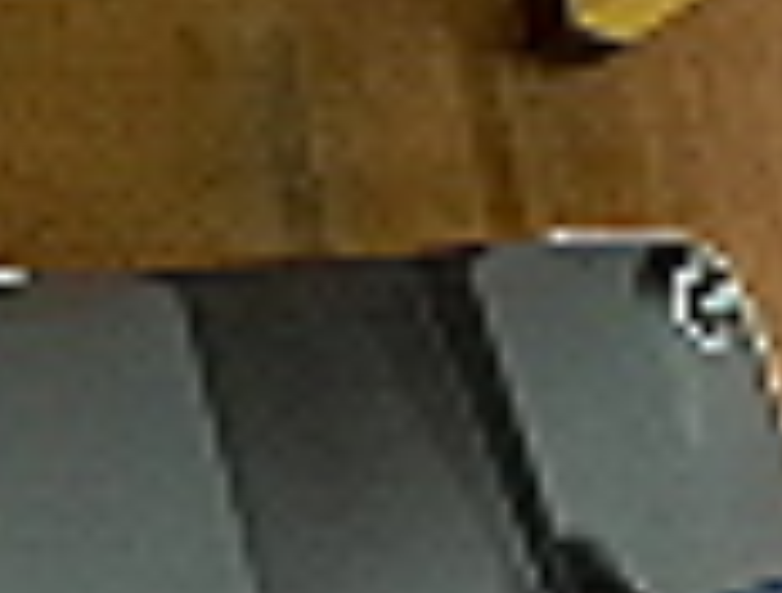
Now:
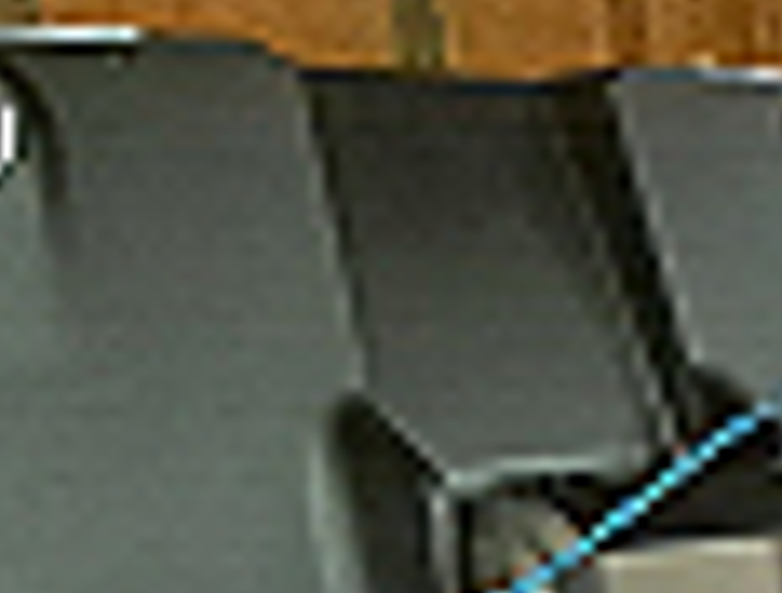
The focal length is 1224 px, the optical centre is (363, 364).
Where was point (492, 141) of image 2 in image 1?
[365, 328]
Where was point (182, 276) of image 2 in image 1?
[76, 519]
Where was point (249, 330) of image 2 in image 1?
[143, 564]
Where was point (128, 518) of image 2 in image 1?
out of view
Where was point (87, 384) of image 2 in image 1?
out of view
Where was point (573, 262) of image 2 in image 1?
[446, 441]
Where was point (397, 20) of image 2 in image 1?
[272, 167]
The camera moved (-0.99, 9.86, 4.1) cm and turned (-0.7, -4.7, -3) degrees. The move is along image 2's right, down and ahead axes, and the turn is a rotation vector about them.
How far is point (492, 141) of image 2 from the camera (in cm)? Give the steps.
Match in image 1: (365, 328)
Lens distortion: small
Without the rotation = (365, 328) rotated by (0.7, 4.7, 3) degrees = (468, 316)
Parallax in y = 316 - 141 = 175 px
Pixels from centre = 316 - 364 = -48 px
Depth = (focal length * move down - pixels from centre * move ahead) / parallax = (1224 * 9.86 - (-48) * 4.1) / 175 = (12068.64 - (-196.8)) / 175 = 12265.44 / 175 = 70.1 cm
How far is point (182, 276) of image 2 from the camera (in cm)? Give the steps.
Match in image 1: (76, 519)
Lens distortion: small
Without the rotation = (76, 519) rotated by (0.7, 4.7, 3) degrees = (173, 489)
Parallax in y = 489 - 276 = 213 px
Pixels from centre = 489 - 364 = 125 px
Depth = (focal length * move down - pixels from centre * move ahead) / parallax = (1224 * 9.86 - 125 * 4.1) / 213 = (12068.64 - 512.5) / 213 = 11556.14 / 213 = 54.3 cm
